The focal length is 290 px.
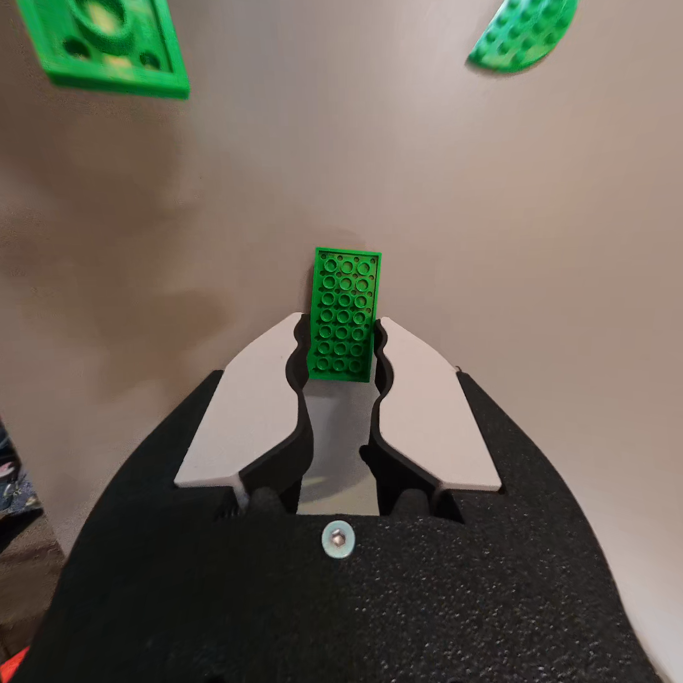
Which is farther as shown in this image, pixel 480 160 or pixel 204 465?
pixel 480 160

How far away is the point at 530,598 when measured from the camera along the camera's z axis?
43mm

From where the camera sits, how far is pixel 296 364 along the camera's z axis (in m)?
0.099

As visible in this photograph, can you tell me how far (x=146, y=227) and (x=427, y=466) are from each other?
165mm

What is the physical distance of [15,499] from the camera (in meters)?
0.286

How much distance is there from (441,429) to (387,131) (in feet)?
0.471

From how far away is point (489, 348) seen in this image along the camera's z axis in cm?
16.0

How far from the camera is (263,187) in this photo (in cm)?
14.3

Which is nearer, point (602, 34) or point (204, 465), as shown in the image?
point (204, 465)

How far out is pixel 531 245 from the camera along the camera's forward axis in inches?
6.01

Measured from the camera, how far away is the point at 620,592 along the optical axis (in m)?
0.187

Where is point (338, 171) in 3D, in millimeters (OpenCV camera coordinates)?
(-2, -85, 144)

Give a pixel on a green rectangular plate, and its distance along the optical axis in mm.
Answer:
(345, 306), 139 mm

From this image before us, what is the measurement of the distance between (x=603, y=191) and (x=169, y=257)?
0.745 feet

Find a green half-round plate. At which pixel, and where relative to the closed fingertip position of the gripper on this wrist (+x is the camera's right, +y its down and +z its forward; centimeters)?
(524, 37), offset (8.6, -13.3, -0.8)

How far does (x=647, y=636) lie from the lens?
192 millimetres

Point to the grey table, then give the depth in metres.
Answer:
(517,221), 0.150 metres

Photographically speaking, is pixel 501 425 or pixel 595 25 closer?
pixel 501 425

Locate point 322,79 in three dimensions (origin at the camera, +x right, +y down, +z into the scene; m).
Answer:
(-0.009, -0.125, 0.137)

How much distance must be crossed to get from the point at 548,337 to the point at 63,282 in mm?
260
